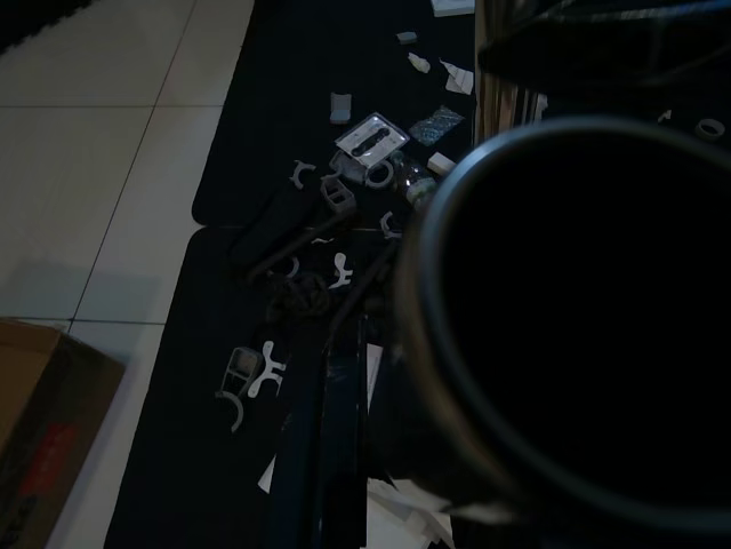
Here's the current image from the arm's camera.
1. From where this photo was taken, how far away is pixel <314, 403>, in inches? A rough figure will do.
Approximately 3 in.
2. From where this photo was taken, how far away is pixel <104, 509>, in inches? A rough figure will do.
Approximately 25 in.
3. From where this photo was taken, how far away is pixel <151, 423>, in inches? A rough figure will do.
Approximately 27 in.
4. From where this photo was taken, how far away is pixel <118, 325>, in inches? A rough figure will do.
Approximately 30 in.
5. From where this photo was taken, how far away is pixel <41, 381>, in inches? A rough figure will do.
Approximately 22 in.
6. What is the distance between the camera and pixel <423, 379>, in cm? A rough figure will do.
Approximately 6 cm.
